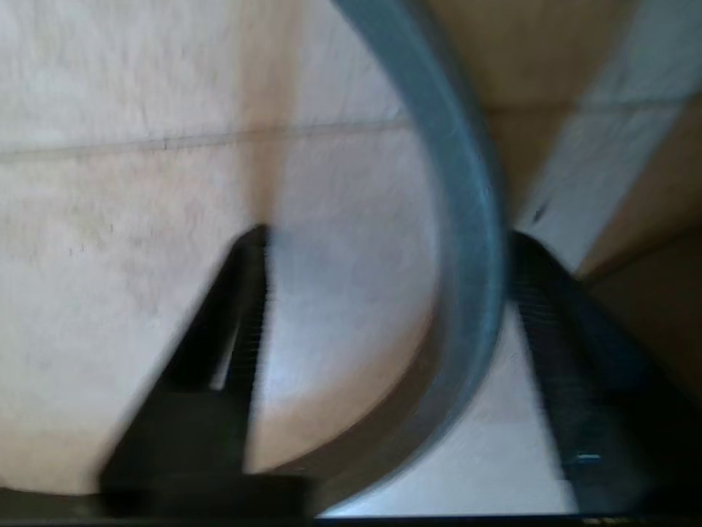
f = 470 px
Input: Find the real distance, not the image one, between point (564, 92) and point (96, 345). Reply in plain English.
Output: Roughly 149 mm in a straight line.
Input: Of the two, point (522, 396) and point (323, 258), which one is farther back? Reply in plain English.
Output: My answer is point (522, 396).
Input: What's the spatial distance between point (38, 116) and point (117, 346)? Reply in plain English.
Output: Approximately 69 mm.
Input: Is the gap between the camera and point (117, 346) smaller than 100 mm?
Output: nope
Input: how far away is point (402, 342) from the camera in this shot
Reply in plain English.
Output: Close to 145 mm.
